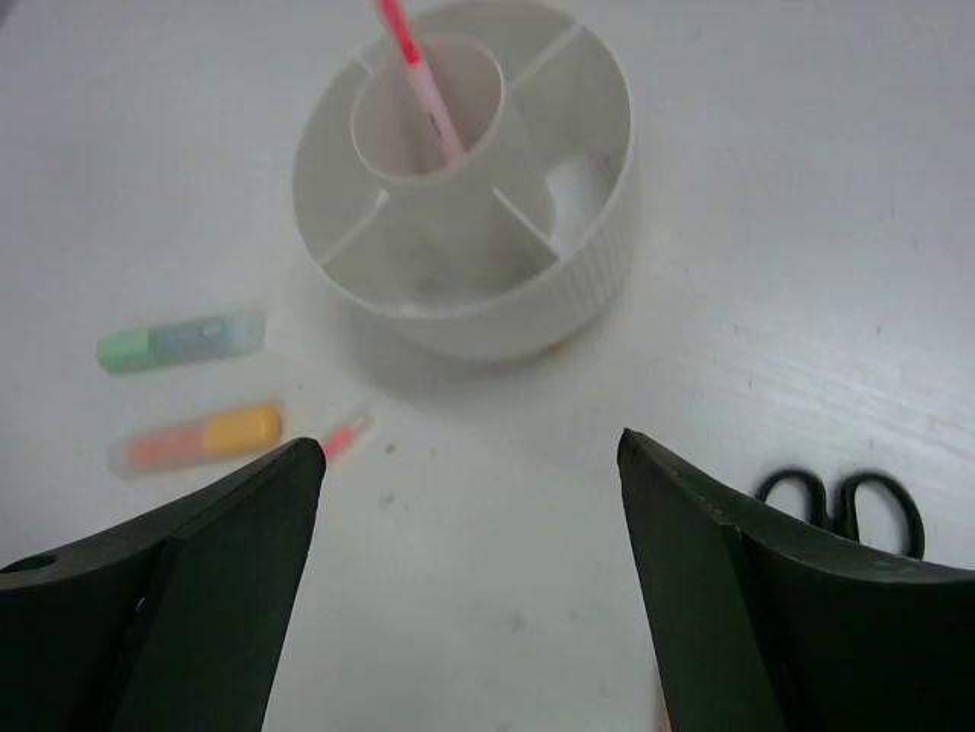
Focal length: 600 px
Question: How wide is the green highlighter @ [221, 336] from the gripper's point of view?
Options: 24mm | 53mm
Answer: 24mm

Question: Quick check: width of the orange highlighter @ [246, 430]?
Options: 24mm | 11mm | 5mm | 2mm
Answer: 24mm

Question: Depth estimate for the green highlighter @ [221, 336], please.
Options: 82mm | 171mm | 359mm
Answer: 359mm

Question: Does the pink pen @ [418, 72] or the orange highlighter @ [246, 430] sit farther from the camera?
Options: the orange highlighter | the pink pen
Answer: the orange highlighter

